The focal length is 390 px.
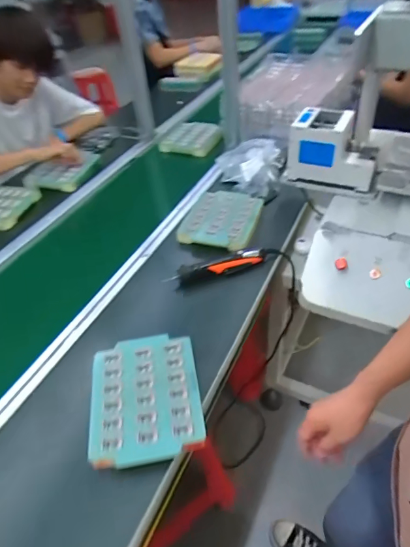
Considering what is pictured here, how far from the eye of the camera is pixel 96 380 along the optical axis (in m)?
0.68

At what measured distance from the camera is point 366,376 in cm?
51.9

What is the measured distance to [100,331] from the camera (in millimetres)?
818

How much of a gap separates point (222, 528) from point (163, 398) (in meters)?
0.75

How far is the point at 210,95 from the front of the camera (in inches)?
71.60

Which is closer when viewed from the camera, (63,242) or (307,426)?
(307,426)

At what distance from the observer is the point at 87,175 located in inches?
51.49

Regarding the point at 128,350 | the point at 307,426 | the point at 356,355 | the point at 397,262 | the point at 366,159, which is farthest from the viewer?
the point at 356,355

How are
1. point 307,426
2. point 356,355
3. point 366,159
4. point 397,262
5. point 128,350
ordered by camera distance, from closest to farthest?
point 307,426, point 128,350, point 397,262, point 366,159, point 356,355

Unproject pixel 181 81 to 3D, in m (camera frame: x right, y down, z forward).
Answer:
(-0.111, -0.920, 1.869)

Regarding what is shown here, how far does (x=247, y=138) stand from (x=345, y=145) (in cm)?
42.8

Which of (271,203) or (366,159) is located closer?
(366,159)

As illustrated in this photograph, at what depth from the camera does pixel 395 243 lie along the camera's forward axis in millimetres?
813

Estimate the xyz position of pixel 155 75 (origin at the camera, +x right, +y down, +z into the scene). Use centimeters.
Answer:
(-22.3, -88.3, 174.2)

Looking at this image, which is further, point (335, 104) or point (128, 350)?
point (335, 104)

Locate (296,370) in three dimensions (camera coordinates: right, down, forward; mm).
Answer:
(314, 335, 1349)

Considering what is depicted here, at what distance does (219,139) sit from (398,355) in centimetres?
116.2

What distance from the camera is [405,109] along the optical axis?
1464 mm

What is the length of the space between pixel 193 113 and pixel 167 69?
1.093 ft

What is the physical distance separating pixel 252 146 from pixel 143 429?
36.17 inches

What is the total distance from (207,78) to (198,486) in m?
1.80

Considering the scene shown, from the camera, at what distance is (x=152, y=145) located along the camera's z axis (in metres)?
1.42

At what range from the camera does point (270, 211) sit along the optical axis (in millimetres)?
1070
